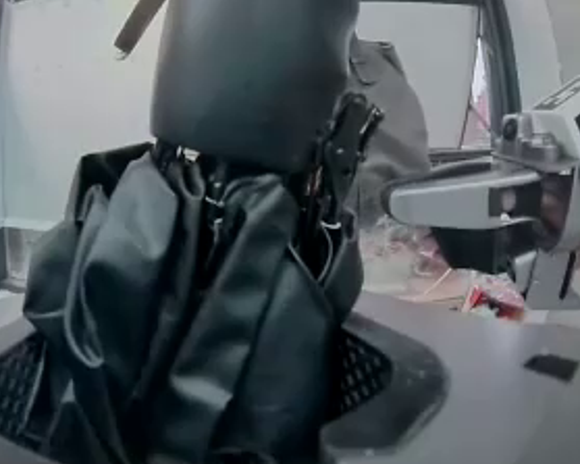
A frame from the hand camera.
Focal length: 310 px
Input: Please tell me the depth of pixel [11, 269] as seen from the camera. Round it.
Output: approximately 4 feet
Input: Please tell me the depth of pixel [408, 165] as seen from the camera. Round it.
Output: approximately 1 foot
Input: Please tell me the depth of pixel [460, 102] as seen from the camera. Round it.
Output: approximately 5 feet
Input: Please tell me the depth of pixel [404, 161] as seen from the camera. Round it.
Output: approximately 1 foot
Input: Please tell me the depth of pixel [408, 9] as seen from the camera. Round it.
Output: approximately 4 feet
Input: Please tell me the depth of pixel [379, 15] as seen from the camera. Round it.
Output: approximately 4 feet
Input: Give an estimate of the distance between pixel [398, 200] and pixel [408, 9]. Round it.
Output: approximately 5 feet
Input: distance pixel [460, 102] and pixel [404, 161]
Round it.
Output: approximately 5 feet
